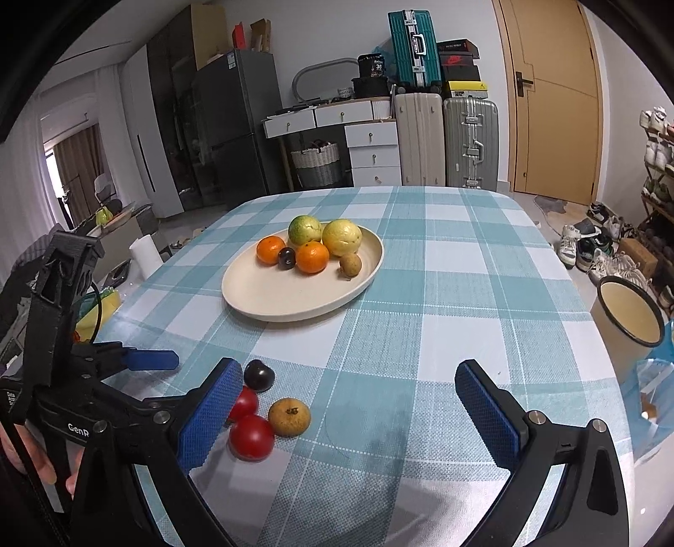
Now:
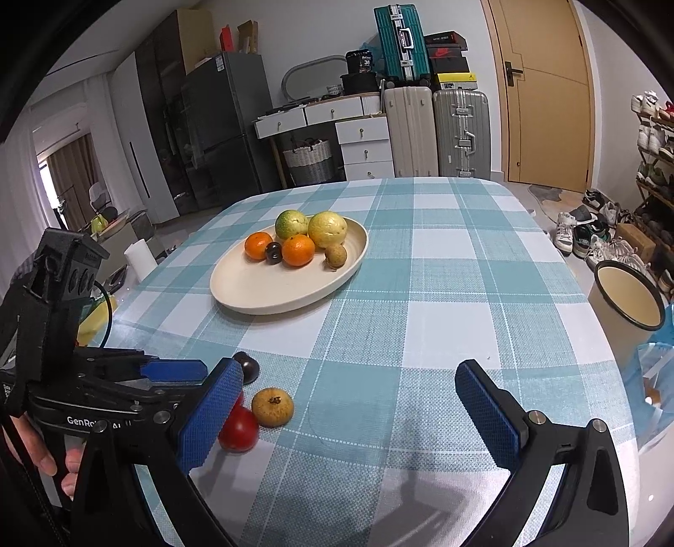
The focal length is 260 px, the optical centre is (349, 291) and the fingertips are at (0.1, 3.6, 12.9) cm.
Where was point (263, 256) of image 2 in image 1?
[276, 261]
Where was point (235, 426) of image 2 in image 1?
[250, 434]
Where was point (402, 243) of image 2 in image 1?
[416, 254]
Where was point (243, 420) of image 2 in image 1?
[259, 429]
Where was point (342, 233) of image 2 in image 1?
[357, 242]
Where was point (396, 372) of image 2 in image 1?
[411, 385]
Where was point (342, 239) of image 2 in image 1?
[356, 247]
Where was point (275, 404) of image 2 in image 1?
[292, 415]
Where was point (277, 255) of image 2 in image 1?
[290, 260]
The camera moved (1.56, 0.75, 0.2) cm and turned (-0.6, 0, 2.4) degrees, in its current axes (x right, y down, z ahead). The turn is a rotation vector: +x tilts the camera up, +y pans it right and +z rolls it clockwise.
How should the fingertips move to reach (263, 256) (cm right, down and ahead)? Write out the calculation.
Same point in image 1: (276, 261)
Lens distortion: too large to triangulate
Depth by eye: about 34.0 cm
Right of the camera: about -11.8 cm
Down from the camera: about -4.8 cm
Offset = (right, down, depth) - fingertips = (-11.8, -4.8, 34.0) - (0.1, 3.6, 12.9) = (-11.9, -8.4, 21.1) cm
Would the fingertips close on that exact spot? no
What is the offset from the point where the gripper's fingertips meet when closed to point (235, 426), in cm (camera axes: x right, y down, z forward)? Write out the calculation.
Same point in image 1: (250, 434)
Lens distortion: too large to triangulate
Depth by eye: about 14.1 cm
Right of the camera: about -7.5 cm
Down from the camera: about 8.8 cm
Offset = (right, down, depth) - fingertips = (-7.5, 8.8, 14.1) - (0.1, 3.6, 12.9) = (-7.6, 5.2, 1.2) cm
Would the fingertips close on that exact spot? no
